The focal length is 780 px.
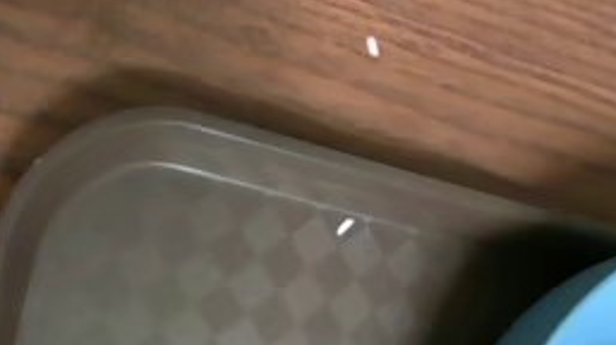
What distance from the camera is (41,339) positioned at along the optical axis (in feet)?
0.690

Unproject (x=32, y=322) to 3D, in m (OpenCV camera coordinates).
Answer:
(-0.077, 0.042, 0.210)

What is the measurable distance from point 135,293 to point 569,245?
158mm

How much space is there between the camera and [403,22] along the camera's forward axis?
27.3cm

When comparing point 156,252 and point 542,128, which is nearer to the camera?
point 156,252

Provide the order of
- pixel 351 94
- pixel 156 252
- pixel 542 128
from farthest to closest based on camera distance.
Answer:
pixel 542 128, pixel 351 94, pixel 156 252

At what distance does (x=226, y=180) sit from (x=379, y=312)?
68mm

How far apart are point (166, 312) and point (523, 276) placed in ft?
0.426

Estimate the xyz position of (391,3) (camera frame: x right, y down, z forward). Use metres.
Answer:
(0.027, -0.057, 0.271)

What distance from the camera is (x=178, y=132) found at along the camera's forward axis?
22.6 centimetres

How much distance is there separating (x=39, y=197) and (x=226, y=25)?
0.261 ft

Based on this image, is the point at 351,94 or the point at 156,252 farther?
the point at 351,94

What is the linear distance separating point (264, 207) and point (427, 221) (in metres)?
0.057

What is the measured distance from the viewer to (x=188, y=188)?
0.231 meters

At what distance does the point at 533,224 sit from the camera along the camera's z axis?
0.913ft

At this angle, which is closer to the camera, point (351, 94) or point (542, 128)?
point (351, 94)

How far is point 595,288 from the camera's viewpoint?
23.4cm

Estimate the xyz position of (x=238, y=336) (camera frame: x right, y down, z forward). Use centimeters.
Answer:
(-2.2, 5.0, 23.6)

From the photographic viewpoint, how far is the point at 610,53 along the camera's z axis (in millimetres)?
313

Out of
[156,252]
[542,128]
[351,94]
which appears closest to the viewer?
[156,252]

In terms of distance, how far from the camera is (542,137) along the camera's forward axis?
0.297m

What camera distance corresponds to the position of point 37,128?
216mm

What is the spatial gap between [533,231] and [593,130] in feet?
0.174
